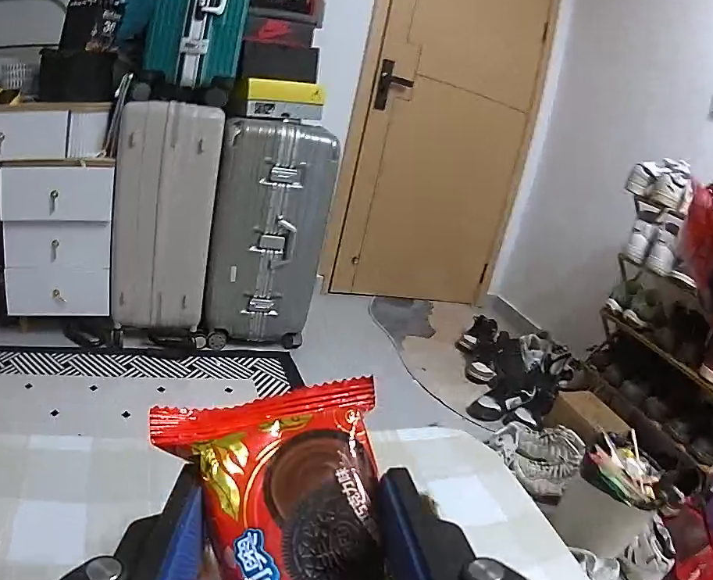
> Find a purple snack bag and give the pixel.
There isn't a purple snack bag in this view.
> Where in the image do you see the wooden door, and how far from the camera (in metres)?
column 450, row 99, 2.7 m
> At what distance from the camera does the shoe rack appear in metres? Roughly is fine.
Roughly 1.8 m.
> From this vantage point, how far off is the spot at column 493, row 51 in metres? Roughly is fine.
Roughly 2.6 m.
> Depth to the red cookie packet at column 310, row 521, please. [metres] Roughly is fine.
Roughly 0.1 m.
